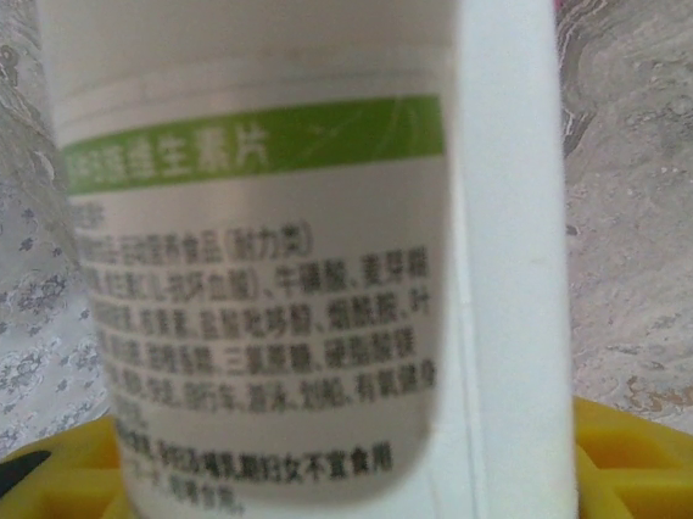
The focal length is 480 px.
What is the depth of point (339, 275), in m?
0.044
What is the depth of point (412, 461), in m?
0.047
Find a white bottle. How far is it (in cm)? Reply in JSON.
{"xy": [268, 158], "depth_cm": 4.2}
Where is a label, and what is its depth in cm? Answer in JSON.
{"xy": [260, 205], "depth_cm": 4.3}
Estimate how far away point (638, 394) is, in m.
0.180
